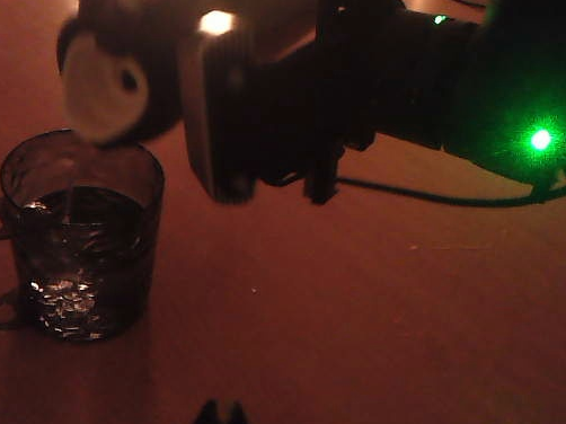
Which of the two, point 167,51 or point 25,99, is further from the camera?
point 25,99

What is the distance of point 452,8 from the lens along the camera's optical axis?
0.927 m

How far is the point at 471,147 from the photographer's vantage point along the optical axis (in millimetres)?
223

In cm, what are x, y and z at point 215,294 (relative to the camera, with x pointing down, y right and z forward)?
(5.4, -4.4, 33.1)

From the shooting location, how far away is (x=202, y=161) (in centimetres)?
20.6

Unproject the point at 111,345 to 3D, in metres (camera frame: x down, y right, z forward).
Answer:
(0.076, -0.097, 0.287)

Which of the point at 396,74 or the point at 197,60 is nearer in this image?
the point at 197,60

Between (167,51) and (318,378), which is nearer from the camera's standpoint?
(167,51)

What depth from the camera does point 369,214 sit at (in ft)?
1.421

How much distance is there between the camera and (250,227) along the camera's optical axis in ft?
1.267

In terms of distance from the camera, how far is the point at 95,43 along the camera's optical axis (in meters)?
0.211

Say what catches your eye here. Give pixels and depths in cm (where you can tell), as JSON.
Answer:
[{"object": "glass mug", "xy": [80, 236]}, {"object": "thermos", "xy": [131, 67], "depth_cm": 21.2}]

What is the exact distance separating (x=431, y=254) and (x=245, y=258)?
156 millimetres

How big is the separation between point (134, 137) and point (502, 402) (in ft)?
0.902

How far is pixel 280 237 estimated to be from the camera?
38.6cm

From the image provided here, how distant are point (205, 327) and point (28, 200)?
0.407ft

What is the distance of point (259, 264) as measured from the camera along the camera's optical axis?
1.182 ft

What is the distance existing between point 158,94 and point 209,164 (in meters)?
0.041
